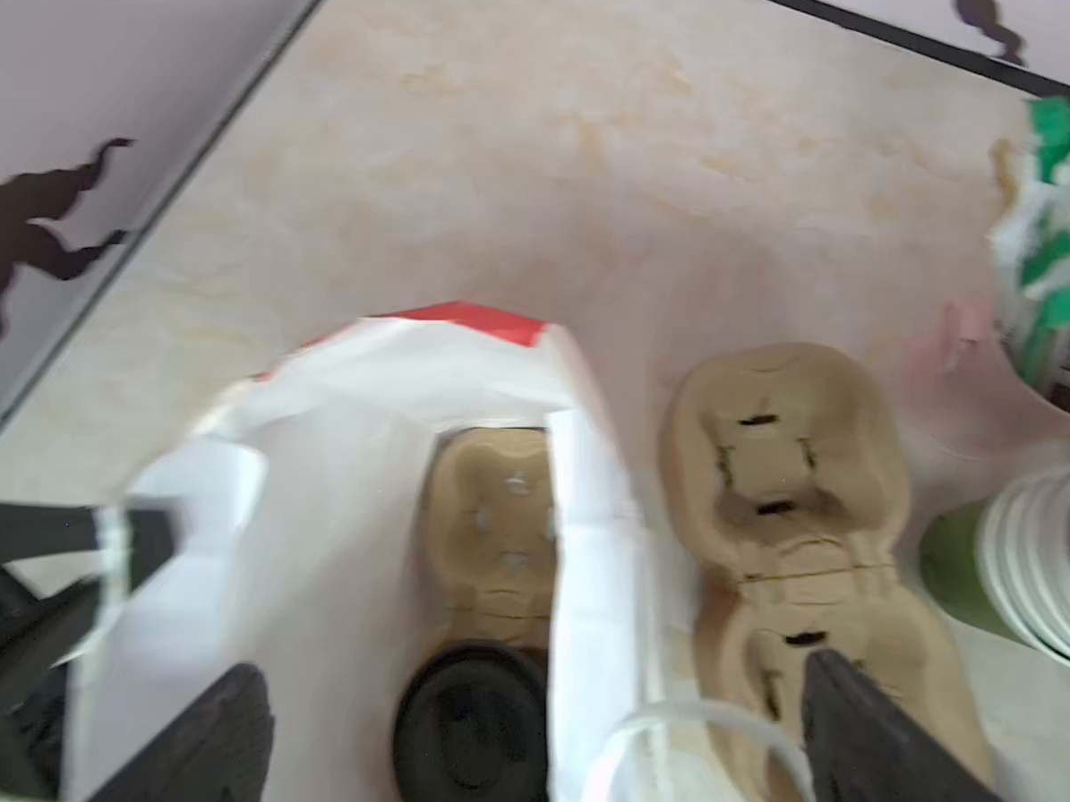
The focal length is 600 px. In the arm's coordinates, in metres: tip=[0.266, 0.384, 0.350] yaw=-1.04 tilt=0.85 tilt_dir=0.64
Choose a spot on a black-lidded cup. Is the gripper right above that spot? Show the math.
Black-lidded cup: pixel (469, 747)
Spot straight below the gripper: (580, 649)
Gap right in the picture ≈ -0.066 m
Gap up in the picture ≈ -0.051 m
Picture right, in the arm's axes = (cos(yaw), sin(yaw)) = (cos(-1.04), sin(-1.04)) = (0.506, -0.862)
Picture up, in the arm's axes = (-sin(yaw), cos(yaw)) = (0.862, 0.506)
Move = gap right · picture right + gap up · picture up = -0.066 · (0.506, -0.862) + (-0.051) · (0.862, 0.506) = (-0.077, 0.031) m
New position = tip + move = (0.266, 0.384) + (-0.077, 0.031) = (0.189, 0.415) m
Distance to move = √((-0.077)² + 0.031²) = 0.083 m
Lined up (within 0.02 m)? 0.083 ≥ 0.02, so no
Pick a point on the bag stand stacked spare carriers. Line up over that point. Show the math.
Bag stand stacked spare carriers: pixel (787, 483)
Spot straight below the gripper: (580, 649)
Gap right in the picture ≈ 0.109 m
Gap up in the picture ≈ 0.073 m
Picture right, in the arm's axes = (cos(yaw), sin(yaw)) = (cos(-1.04), sin(-1.04)) = (0.506, -0.862)
Picture up, in the arm's axes = (-sin(yaw), cos(yaw)) = (0.862, 0.506)
Move = gap right · picture right + gap up · picture up = 0.109 · (0.506, -0.862) + 0.073 · (0.862, 0.506) = (0.118, -0.057) m
New position = tip + move = (0.266, 0.384) + (0.118, -0.057) = (0.384, 0.327) m
Distance to move = √(0.118² + (-0.057)²) = 0.131 m
Lined up before the move (within 0.02 m)? 0.131 ≥ 0.02, so no
